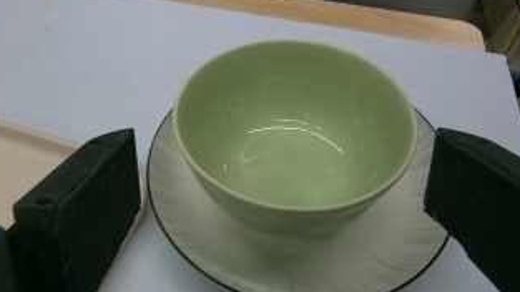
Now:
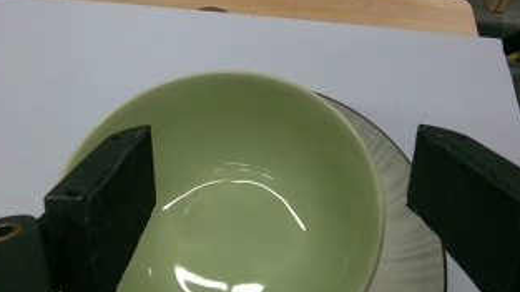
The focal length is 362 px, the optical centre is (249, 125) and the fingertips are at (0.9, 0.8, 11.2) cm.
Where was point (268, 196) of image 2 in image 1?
[318, 141]
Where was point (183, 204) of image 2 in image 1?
[247, 142]
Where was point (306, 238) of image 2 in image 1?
[349, 170]
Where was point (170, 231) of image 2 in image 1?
[236, 161]
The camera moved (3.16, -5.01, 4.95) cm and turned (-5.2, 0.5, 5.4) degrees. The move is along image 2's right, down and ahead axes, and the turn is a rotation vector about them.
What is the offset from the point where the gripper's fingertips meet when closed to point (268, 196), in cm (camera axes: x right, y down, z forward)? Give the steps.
Match in image 1: (318, 141)
Lens distortion: small
With the camera's turn undone = (318, 141) rotated by (5.2, -0.5, -5.4) degrees = (314, 102)
Parallax in y = 102 - 196 = -94 px
Pixels from centre = 102 - 125 = -23 px
Depth = (focal length * move down - pixels from centre * move ahead) / parallax = (362 * (-5.01) - (-23) * 4.95) / (-94) = (-1813.62 - (-113.85)) / (-94) = -1699.77 / (-94) = 18.1 cm
Right of the camera = (x - centre x) * depth / focal length = (268 - 249) * 18.1 / 362 = 1.0 cm
Down from the camera = (y - centre y) * depth / focal length = (196 - 125) * 18.1 / 362 = 3.6 cm
From the fingertips = (right, down, depth) - fingertips = (1.0, 3.6, 18.1) - (0.9, 0.8, 11.2) = (0.1, 2.8, 6.9) cm
Would closing now pinch that exact spot? no
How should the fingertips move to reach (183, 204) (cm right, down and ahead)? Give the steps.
Match in image 1: (247, 142)
Lens distortion: small
With the camera's turn undone = (247, 142) rotated by (5.2, -0.5, -5.4) degrees = (244, 109)
Parallax in y = 109 - 204 = -95 px
Pixels from centre = 109 - 125 = -16 px
Depth = (focal length * move down - pixels from centre * move ahead) / parallax = (362 * (-5.01) - (-16) * 4.95) / (-95) = (-1813.62 - (-79.2)) / (-95) = -1734.42 / (-95) = 18.3 cm
Right of the camera = (x - centre x) * depth / focal length = (183 - 249) * 18.3 / 362 = -3.3 cm
Down from the camera = (y - centre y) * depth / focal length = (204 - 125) * 18.3 / 362 = 4.0 cm
From the fingertips = (right, down, depth) - fingertips = (-3.3, 4.0, 18.3) - (0.9, 0.8, 11.2) = (-4.2, 3.2, 7.1) cm
Would closing now pinch that exact spot? no
